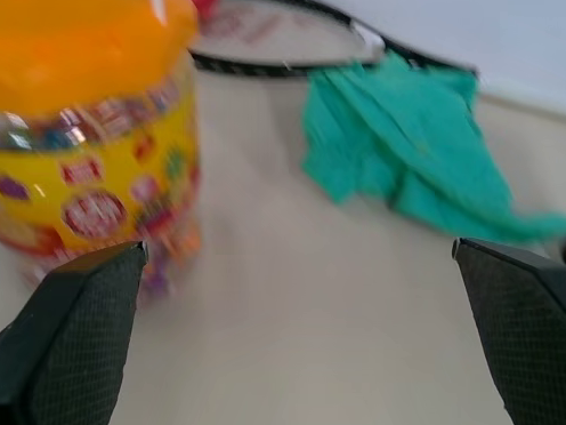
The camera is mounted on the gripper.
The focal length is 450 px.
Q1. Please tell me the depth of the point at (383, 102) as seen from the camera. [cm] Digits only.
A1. 38.4

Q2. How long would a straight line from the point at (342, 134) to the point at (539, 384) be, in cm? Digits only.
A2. 33.0

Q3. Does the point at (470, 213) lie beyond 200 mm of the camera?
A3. yep

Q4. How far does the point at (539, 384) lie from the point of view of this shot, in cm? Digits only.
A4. 7.1

